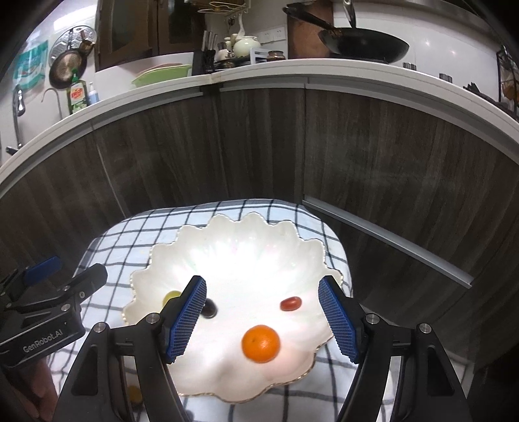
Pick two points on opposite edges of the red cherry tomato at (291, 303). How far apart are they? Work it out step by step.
Physical size ≈ 3.2 cm
Edge pixels: (279, 308), (302, 300)
Size in the image = sqrt((302 - 279)^2 + (308 - 300)^2) = 24 px
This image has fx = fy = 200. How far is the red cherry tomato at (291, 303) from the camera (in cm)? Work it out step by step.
Depth = focal length * physical size / size in the image = 200 * 3.2 / 24 = 26.7 cm
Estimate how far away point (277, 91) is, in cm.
45.0
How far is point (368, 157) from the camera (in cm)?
38.7
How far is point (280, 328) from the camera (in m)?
0.237
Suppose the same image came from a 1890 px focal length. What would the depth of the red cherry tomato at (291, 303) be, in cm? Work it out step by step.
Depth = focal length * physical size / size in the image = 1890 * 3.2 / 24 = 252.0 cm
